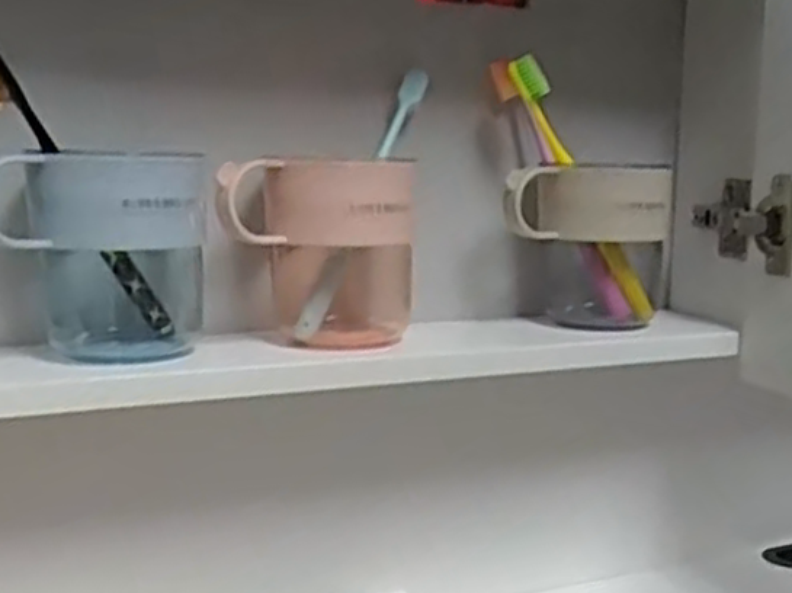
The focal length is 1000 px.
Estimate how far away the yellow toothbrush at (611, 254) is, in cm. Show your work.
Edges: (516, 58), (652, 317)
Actual size across the view ~ 18.4 cm
Size in pixels = sqrt((652 - 516)**2 + (317 - 58)**2) = 293 px
Depth = focal length * actual size / size in pixels = 1000 * 18.4 / 293 = 62.8 cm
